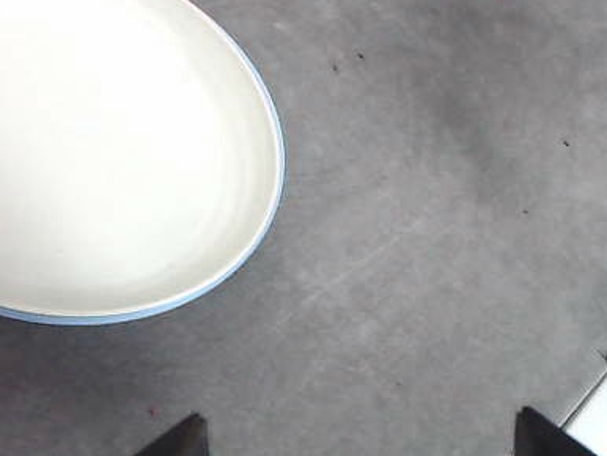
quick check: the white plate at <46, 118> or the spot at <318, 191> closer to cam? white plate at <46, 118>
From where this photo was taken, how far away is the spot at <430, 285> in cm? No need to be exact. 41
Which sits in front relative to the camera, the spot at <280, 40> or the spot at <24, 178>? spot at <24, 178>
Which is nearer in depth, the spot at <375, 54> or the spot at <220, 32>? spot at <220, 32>
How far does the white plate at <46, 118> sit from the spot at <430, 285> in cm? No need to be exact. 22
